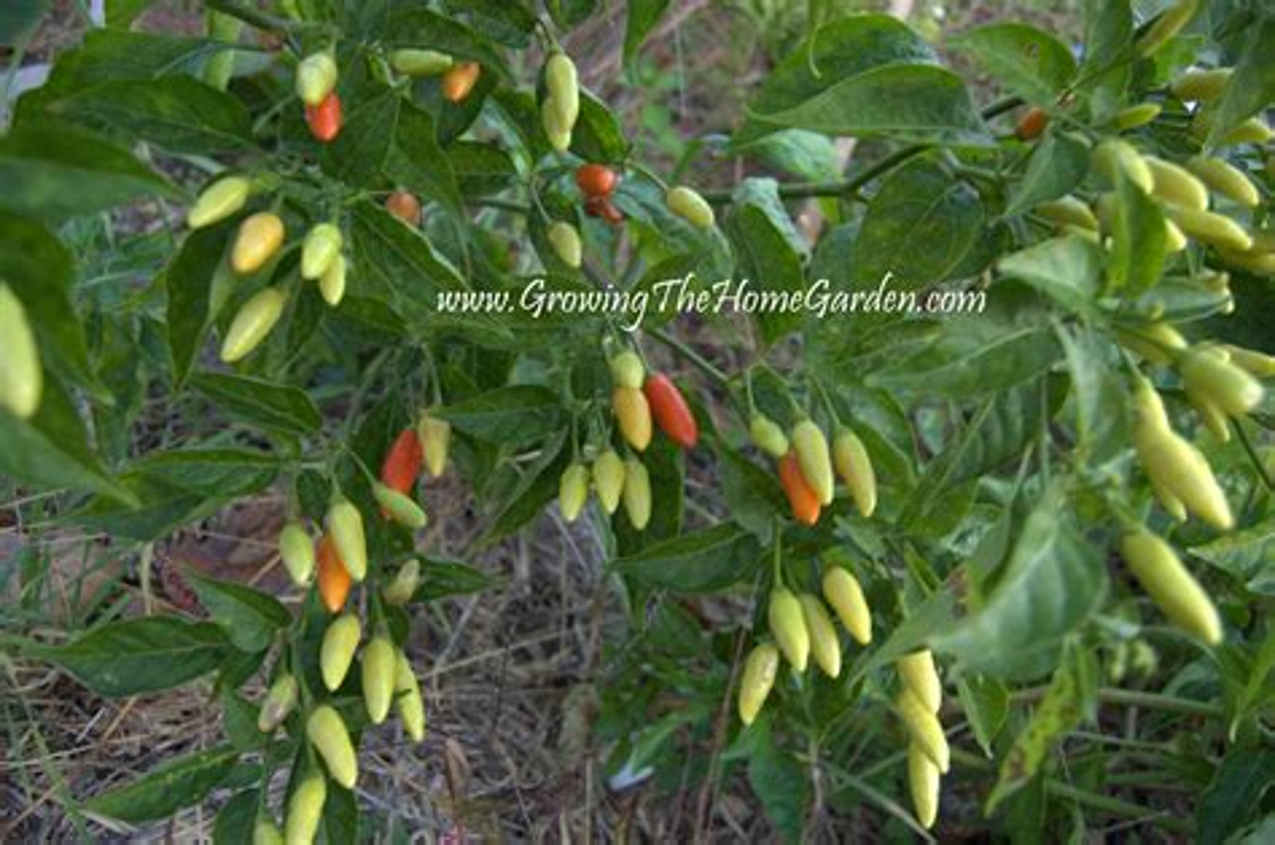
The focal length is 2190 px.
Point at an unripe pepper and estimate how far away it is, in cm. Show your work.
Position in the image: (1171, 585)
Edges: (1128, 534), (1219, 641)
Apparent size = √((1219 - 1128)² + (641 - 534)²) = 140 px
Real size ≈ 3.8 cm
Depth = focal length · real size / apparent size = 2190 · 3.8 / 140 = 59.4 cm
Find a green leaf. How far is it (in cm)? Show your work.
Position in the image: (138, 655)
Edges: (28, 652), (227, 647)
Apparent size = √((227 - 28)² + (652 - 647)²) = 199 px
Real size ≈ 6.8 cm
Depth = focal length · real size / apparent size = 2190 · 6.8 / 199 = 74.8 cm
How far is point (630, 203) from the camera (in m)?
0.859
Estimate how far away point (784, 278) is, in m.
0.789
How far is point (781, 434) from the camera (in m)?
0.767
